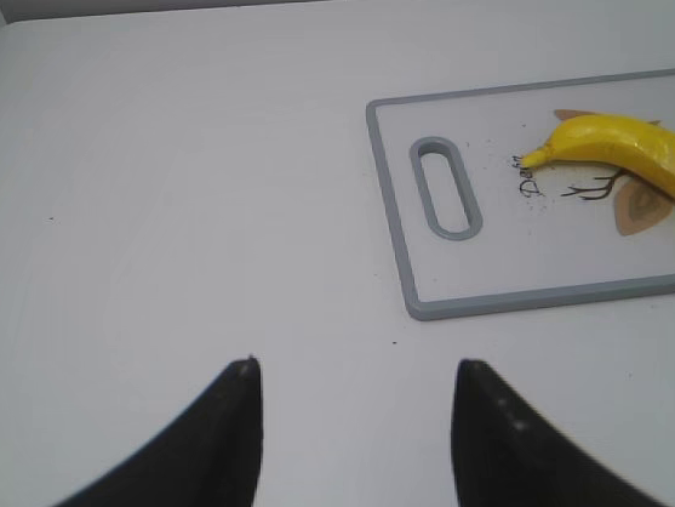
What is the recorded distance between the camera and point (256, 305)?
40.5cm

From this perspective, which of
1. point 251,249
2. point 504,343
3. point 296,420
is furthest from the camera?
point 251,249

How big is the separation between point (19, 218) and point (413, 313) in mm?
311

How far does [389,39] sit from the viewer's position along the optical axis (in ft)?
1.94

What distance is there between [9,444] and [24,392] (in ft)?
0.11

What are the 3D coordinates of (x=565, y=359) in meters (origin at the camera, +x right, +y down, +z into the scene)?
(0.141, 0.066, 0.369)

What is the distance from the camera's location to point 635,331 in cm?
37.8

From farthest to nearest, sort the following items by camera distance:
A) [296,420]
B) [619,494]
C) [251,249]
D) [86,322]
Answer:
[251,249]
[86,322]
[296,420]
[619,494]

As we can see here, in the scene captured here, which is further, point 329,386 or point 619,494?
point 329,386

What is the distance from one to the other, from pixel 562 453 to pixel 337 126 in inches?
17.83

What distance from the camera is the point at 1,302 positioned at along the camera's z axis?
0.42 meters

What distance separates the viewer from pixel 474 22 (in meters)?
0.60

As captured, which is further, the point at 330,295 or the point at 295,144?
the point at 295,144

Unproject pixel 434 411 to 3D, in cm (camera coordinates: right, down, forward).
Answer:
(5.7, 9.3, 35.2)

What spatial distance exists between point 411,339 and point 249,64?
0.34m

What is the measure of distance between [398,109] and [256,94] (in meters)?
0.13

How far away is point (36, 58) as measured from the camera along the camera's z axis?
60.0 cm

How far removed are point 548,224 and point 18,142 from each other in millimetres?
443

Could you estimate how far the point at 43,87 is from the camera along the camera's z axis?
57.0 cm

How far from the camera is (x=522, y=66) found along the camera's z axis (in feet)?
1.82

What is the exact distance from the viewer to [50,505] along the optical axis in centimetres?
7.0

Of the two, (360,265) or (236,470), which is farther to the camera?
(360,265)

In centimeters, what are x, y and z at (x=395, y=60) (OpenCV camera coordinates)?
(5.6, -18.6, 57.0)
